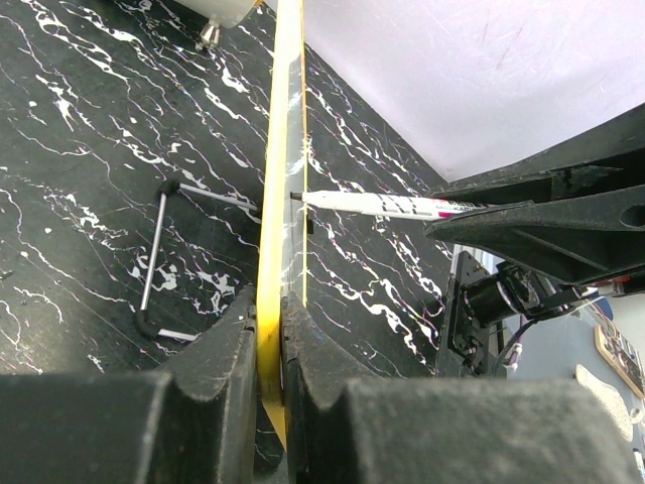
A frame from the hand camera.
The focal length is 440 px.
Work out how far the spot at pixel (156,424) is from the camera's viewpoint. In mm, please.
It's 31 mm away.
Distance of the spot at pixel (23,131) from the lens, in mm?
Its depth is about 335 mm.
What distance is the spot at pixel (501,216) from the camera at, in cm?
Around 19.7 cm.
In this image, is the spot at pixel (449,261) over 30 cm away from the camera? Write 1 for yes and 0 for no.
1
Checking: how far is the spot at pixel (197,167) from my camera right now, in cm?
Close to 44.2 cm.
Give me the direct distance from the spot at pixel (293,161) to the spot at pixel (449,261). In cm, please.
They're about 58.0 cm apart.
